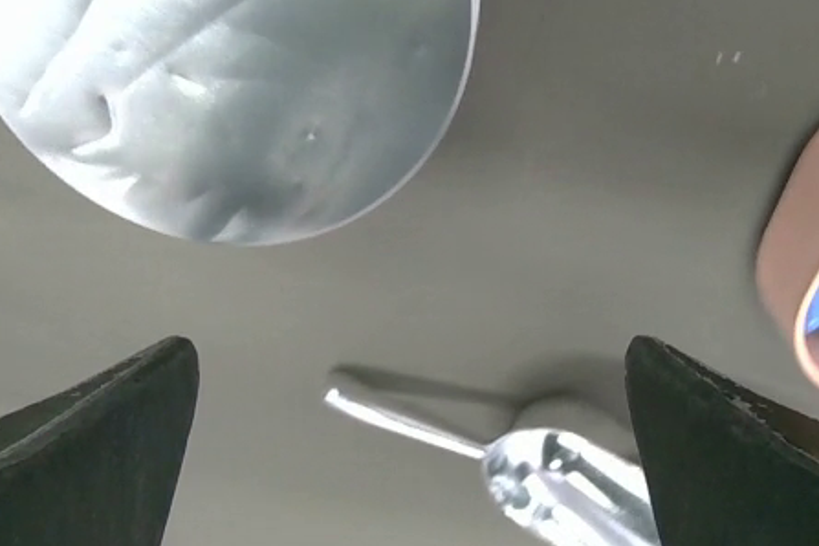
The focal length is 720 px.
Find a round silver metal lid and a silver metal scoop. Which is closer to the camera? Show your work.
Round silver metal lid: pixel (217, 17), depth ≈ 11.0 cm
Silver metal scoop: pixel (559, 462), depth ≈ 26.2 cm
Comparison: 11.0 < 26.2
Closer: round silver metal lid
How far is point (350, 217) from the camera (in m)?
0.129
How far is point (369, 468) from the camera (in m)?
0.308
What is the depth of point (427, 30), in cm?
11.2
